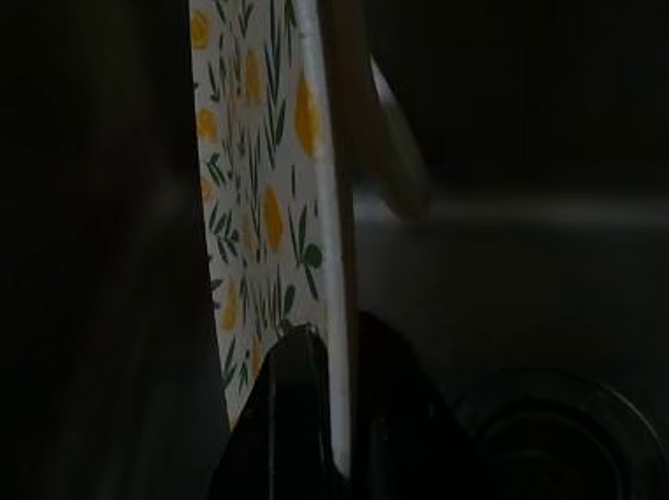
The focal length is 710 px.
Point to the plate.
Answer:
(250, 127)

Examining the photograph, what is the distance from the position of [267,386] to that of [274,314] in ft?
0.201

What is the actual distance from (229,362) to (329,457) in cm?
12.8

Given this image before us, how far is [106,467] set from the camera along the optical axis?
0.351 metres

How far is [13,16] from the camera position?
0.292m

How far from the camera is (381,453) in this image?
7.2 centimetres

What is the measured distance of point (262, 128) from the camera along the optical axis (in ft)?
0.439

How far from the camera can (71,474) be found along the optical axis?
340mm

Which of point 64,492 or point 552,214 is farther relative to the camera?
point 552,214

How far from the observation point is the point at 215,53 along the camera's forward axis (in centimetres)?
17.5

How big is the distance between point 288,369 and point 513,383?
1.045 ft

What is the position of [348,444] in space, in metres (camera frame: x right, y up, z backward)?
(0.001, -0.021, -0.076)

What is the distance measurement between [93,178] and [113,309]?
0.074m

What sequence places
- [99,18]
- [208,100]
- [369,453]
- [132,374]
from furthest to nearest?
[132,374] → [99,18] → [208,100] → [369,453]

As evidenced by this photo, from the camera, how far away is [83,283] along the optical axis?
0.361m

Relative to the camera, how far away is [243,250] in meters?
0.174

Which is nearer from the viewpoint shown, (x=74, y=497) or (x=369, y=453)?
(x=369, y=453)

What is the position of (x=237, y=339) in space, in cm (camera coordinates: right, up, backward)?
(-2.6, -2.4, -18.9)
